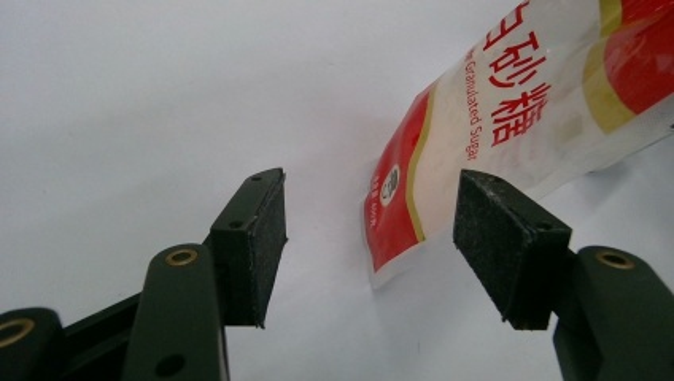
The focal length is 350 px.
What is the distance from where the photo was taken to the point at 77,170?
170 mm

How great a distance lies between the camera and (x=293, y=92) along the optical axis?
0.763 feet

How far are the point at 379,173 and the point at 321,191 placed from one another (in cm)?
3.6

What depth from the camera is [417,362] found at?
0.178m

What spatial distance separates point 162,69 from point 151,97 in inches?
0.92

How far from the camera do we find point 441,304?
7.73 inches

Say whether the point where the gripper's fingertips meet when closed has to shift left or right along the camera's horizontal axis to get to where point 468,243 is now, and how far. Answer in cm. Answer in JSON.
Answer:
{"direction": "right", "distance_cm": 2.7}

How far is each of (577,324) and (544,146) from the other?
0.058 meters

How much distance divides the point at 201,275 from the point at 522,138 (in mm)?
103

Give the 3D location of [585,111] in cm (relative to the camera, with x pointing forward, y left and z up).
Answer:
(9.0, -6.5, 2.1)

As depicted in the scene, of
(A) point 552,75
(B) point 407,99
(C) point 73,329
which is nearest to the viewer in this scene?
(C) point 73,329

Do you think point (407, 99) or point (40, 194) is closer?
point (40, 194)

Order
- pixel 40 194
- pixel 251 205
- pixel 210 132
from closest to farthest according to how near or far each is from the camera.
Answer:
1. pixel 251 205
2. pixel 40 194
3. pixel 210 132

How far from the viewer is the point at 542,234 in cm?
7.0

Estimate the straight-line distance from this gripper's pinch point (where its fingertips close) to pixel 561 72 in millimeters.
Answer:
79

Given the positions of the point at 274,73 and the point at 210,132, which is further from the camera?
the point at 274,73

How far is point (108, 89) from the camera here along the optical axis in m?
0.194

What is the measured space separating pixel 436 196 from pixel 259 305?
85mm

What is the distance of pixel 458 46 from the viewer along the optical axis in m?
0.314

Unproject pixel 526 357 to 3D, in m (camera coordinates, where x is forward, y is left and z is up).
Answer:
(0.199, -0.110, -0.097)

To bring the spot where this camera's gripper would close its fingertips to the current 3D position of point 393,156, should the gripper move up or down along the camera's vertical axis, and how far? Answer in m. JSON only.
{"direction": "up", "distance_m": 0.020}

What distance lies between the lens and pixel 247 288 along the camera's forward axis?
7.6 cm

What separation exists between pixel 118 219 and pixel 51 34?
125 millimetres

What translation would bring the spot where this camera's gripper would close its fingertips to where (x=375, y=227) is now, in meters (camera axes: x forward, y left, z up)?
(0.063, -0.010, -0.017)

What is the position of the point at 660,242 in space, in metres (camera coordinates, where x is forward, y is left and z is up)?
(0.282, -0.266, -0.042)

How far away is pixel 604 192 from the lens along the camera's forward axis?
28.7 cm
